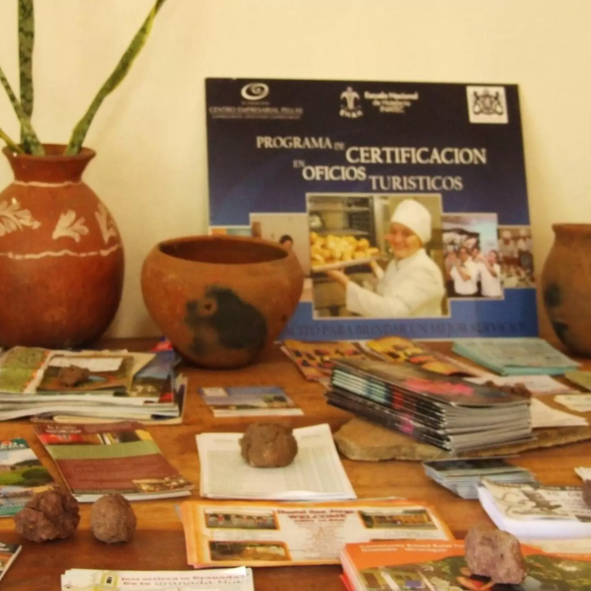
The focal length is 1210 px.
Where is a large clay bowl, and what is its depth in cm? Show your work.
Location: (221, 295)
Opposite edges: (143, 294), (299, 297)
Size in pixels = sqrt((299 - 143)^2 + (297 - 294)^2) = 156 px
Real size: about 18.3 cm
Distance = focal length * real size / size in pixels = 1210 * 18.3 / 156 = 141.9 cm
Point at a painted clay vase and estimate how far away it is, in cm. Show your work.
Location: (46, 256)
Opposite edges: (43, 346), (52, 144)
Size in pixels = sqrt((52 - 43)^2 + (346 - 144)^2) = 202 px
Real size: about 24.3 cm
Distance = focal length * real size / size in pixels = 1210 * 24.3 / 202 = 145.6 cm
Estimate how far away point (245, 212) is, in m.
1.588
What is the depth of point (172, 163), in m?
1.612
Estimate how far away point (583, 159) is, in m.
1.684
